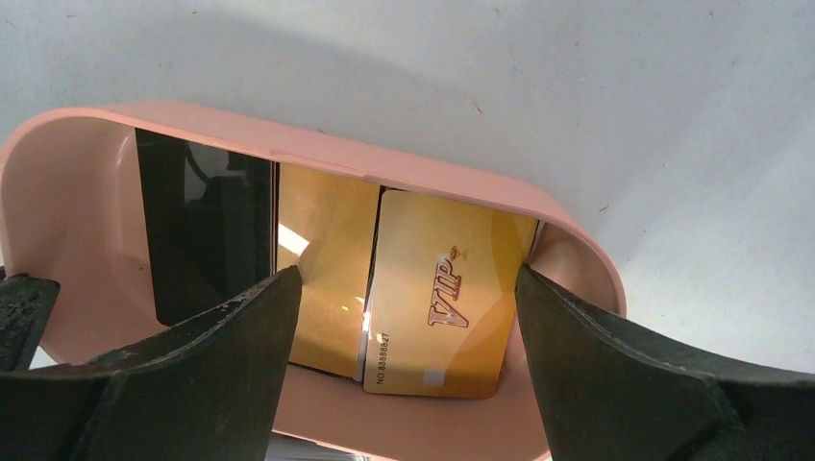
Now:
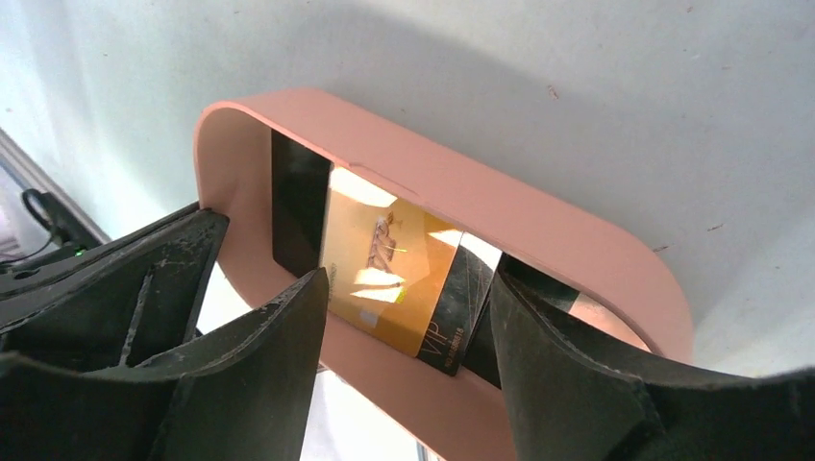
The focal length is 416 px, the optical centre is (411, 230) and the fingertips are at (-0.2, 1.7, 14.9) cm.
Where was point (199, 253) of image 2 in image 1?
[10, 339]
